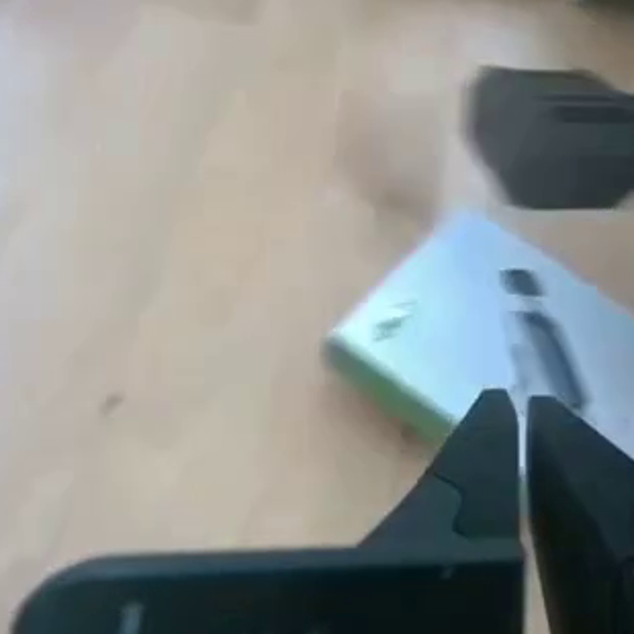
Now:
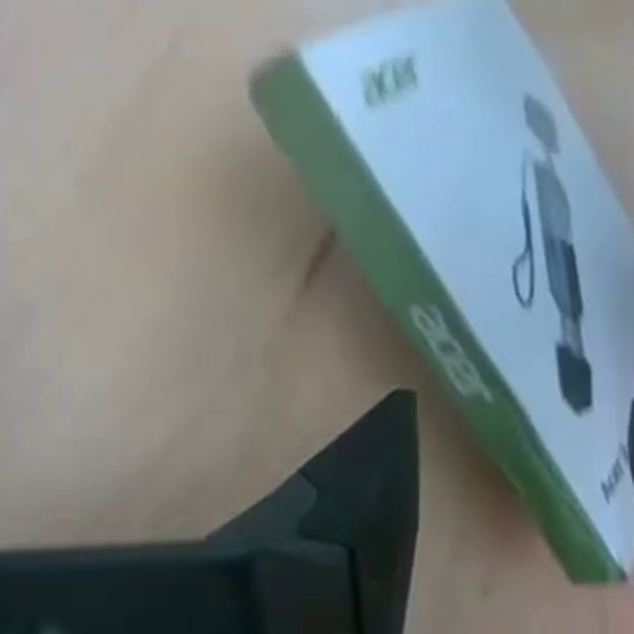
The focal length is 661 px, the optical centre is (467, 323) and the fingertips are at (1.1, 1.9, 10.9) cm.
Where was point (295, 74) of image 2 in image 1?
[336, 344]
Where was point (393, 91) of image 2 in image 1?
[398, 324]
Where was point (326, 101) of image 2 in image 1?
[358, 348]
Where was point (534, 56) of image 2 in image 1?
[516, 242]
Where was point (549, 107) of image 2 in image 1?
[531, 270]
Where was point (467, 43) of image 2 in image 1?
[444, 263]
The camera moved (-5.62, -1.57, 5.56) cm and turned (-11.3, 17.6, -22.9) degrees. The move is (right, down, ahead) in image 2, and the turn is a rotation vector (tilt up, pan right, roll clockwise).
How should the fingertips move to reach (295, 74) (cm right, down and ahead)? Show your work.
Same point in image 1: (336, 344)
Lens distortion: small
Corrected for the turn = (336, 344) rotated by (11.3, -17.6, 22.9) degrees = (134, 105)
Disparity in x = 134 − 295 = -161 px
Pixels from centre = 134 − 467 = -333 px
Depth = (focal length × move right − pixels from centre × move ahead) ÷ disparity = (661 × (-5.62) − (-333) × 5.56) ÷ (-161) = (-3714.82 − (-1851.48)) ÷ (-161) = -1863.34 ÷ (-161) = 11.6 cm
Right of the camera = (x − centre x) × depth ÷ focal length = (295 − 467) × 11.6 ÷ 661 = -3.0 cm
Down from the camera = (y − centre y) × depth ÷ focal length = (74 − 323) × 11.6 ÷ 661 = -4.4 cm
From the fingertips = (right, down, depth) − fingertips = (-3.0, -4.4, 11.6) − (1.1, 1.9, 10.9) = (-4.1, -6.3, 0.7) cm
Between the fingers? no
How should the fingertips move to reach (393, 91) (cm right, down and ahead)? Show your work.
Same point in image 1: (398, 324)
Lens distortion: small
Corrected for the turn = (398, 324) rotated by (11.3, -17.6, 22.9) degrees = (213, 115)
Disparity in x = 213 − 393 = -180 px
Pixels from centre = 213 − 467 = -254 px
Depth = (focal length × move right − pixels from centre × move ahead) ÷ disparity = (661 × (-5.62) − (-254) × 5.56) ÷ (-180) = (-3714.82 − (-1412.24)) ÷ (-180) = -2302.58 ÷ (-180) = 12.8 cm
Right of the camera = (x − centre x) × depth ÷ focal length = (393 − 467) × 12.8 ÷ 661 = -1.4 cm
Down from the camera = (y − centre y) × depth ÷ focal length = (91 − 323) × 12.8 ÷ 661 = -4.5 cm
From the fingertips = (right, down, depth) − fingertips = (-1.4, -4.5, 12.8) − (1.1, 1.9, 10.9) = (-2.5, -6.4, 1.9) cm
Between the fingers? no
